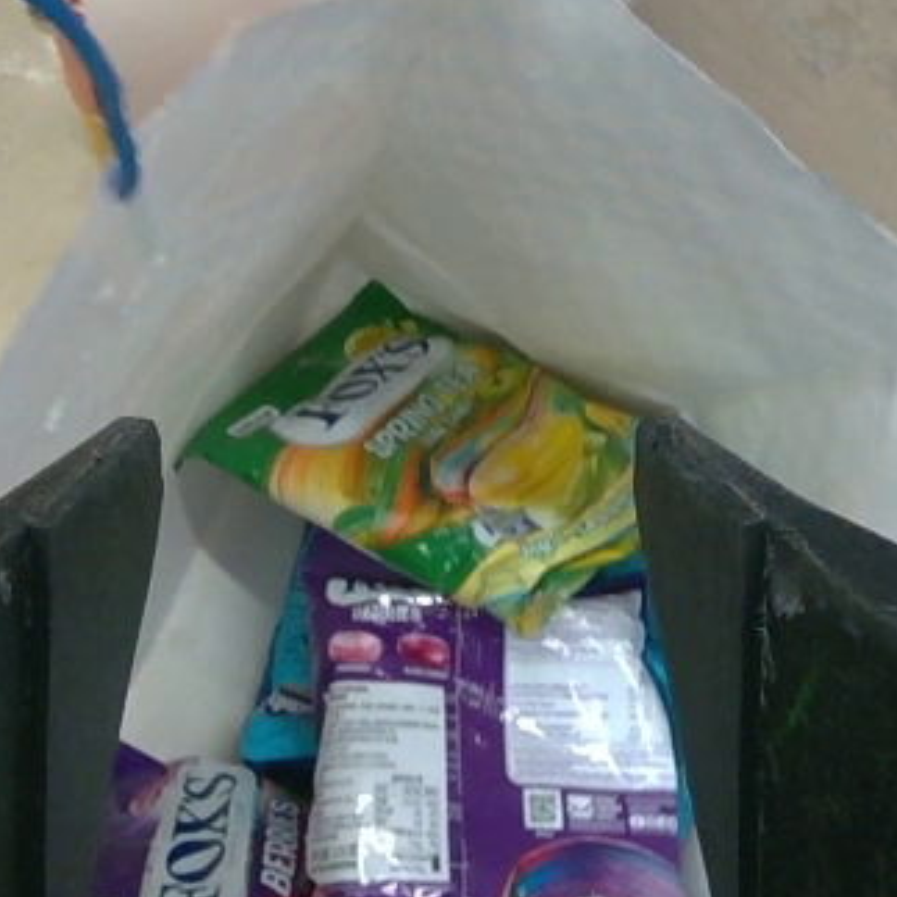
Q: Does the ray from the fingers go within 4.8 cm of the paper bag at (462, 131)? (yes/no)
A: no
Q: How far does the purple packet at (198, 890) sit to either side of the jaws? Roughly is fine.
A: Something like 6 cm left.
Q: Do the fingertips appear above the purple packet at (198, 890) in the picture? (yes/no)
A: Yes.
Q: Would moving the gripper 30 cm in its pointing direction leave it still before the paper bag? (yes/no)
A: no
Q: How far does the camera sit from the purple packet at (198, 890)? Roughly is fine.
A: The depth is 33 cm.
